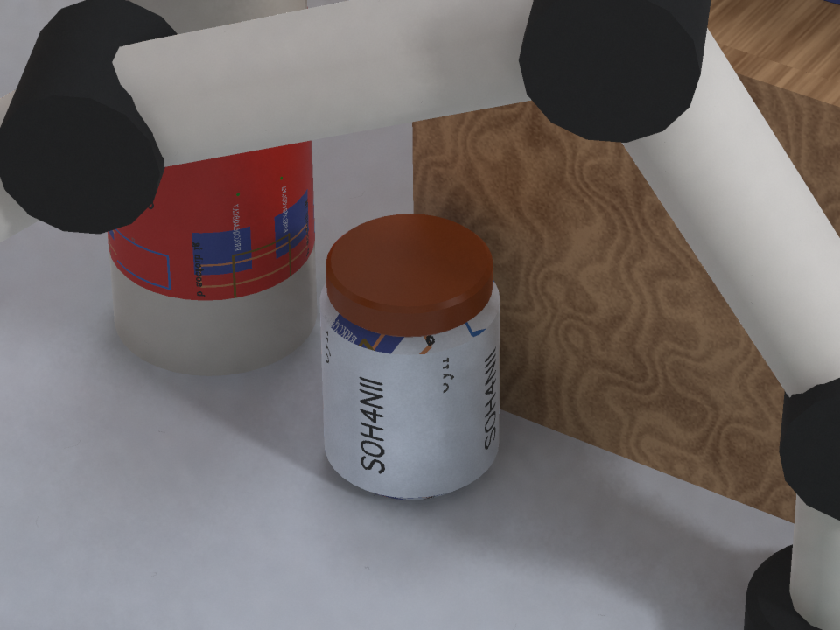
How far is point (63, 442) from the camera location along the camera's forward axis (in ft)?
4.811

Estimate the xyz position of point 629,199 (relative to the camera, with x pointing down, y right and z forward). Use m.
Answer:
(-0.045, 0.082, 1.378)

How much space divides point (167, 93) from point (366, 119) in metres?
0.074

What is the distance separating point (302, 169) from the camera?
4.820ft

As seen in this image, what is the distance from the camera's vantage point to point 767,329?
1238mm

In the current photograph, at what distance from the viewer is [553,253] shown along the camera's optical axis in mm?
1416

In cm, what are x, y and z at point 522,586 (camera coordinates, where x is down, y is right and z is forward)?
(10.7, 4.0, 139.2)

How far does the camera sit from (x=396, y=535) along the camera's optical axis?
55.81 inches

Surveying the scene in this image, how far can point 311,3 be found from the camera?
68.40 inches

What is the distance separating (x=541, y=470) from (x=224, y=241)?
16.1 centimetres

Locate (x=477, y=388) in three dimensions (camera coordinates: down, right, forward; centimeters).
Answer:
(2.9, 2.3, 140.8)

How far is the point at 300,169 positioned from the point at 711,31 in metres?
0.210

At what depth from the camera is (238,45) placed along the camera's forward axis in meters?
1.237

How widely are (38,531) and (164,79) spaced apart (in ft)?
0.827

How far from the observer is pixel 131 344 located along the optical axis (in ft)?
4.959

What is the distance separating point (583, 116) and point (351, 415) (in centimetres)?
26.7

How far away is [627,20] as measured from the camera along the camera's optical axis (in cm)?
115.6

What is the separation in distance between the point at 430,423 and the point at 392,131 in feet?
0.902
